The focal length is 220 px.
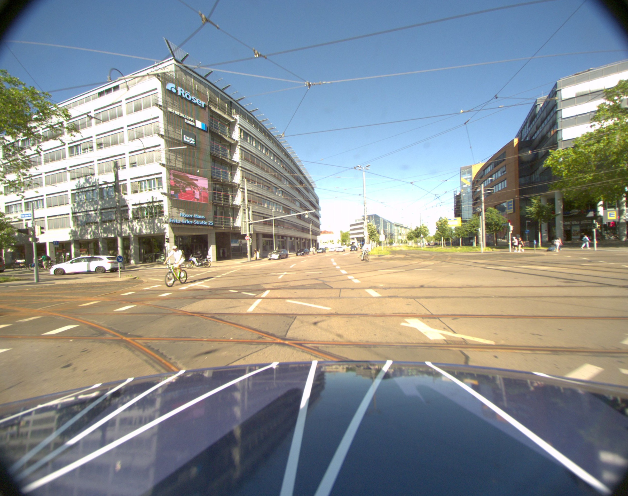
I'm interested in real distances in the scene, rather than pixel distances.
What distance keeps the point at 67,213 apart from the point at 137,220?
49.0 ft

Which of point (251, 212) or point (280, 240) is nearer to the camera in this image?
point (251, 212)

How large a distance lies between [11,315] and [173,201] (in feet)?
74.3

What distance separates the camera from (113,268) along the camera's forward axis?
18850mm

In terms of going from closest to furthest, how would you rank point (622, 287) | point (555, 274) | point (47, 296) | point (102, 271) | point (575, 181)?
1. point (622, 287)
2. point (47, 296)
3. point (555, 274)
4. point (102, 271)
5. point (575, 181)

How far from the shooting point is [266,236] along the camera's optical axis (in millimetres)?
41750

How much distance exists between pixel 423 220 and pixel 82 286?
204ft

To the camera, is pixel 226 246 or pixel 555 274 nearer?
pixel 555 274

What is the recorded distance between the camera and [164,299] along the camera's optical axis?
7848mm

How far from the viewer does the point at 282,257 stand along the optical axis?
109ft

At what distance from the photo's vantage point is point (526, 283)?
829 cm

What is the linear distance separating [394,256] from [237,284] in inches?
795

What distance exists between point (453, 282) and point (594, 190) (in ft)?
121

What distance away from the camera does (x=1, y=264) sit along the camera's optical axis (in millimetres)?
23930

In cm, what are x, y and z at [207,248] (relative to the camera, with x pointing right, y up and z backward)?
(-1739, 33, -3554)

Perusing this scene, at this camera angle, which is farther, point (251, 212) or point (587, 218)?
point (587, 218)

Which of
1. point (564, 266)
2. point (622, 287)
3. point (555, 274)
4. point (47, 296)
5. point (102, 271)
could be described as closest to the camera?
point (622, 287)

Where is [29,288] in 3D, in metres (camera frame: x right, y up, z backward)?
(-14.99, -1.98, -11.58)

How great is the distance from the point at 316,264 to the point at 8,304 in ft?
52.5

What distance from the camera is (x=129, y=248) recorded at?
31620mm

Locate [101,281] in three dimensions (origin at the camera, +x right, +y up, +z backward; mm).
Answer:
(-11937, -1744, -12315)

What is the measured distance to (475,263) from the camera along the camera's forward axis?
15734 millimetres

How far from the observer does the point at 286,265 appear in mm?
19970
